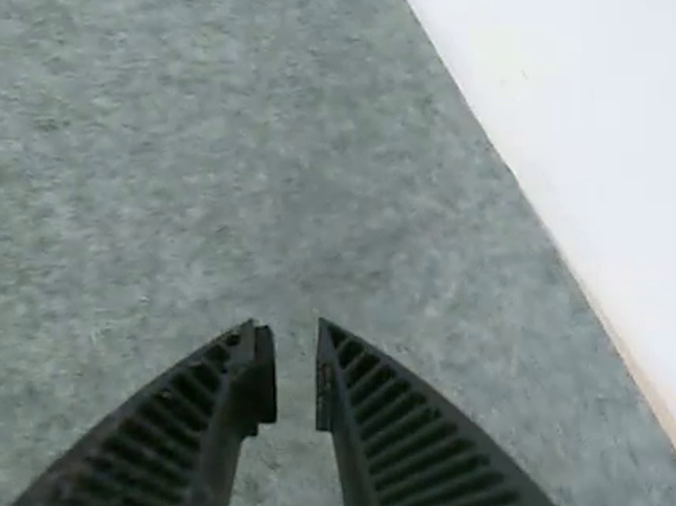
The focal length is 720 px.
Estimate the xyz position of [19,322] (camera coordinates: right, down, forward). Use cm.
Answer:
(-13.4, 2.9, 30.3)

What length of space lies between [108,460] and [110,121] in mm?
284

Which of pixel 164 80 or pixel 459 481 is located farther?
pixel 164 80

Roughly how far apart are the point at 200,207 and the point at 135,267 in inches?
1.73

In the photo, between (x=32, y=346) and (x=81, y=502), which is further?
(x=32, y=346)

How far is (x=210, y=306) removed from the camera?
32.6 centimetres

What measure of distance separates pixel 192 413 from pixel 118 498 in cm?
2.0

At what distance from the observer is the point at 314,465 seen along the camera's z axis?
1.011ft

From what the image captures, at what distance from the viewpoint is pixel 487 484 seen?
0.309 ft

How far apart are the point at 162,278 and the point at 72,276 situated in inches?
1.52

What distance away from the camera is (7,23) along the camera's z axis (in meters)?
0.359

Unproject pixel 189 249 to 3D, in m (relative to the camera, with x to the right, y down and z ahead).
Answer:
(-0.069, -0.001, 0.336)

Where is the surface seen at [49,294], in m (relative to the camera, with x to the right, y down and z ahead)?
(-0.124, 0.018, 0.311)

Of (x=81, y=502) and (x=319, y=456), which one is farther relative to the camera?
(x=319, y=456)

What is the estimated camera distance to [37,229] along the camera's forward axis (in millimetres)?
319

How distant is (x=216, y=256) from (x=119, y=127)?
81mm

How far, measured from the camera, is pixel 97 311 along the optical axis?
31.3 centimetres

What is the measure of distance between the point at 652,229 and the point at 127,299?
0.963ft

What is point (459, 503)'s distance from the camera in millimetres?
90

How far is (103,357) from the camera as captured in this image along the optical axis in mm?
304

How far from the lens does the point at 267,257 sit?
0.349 m
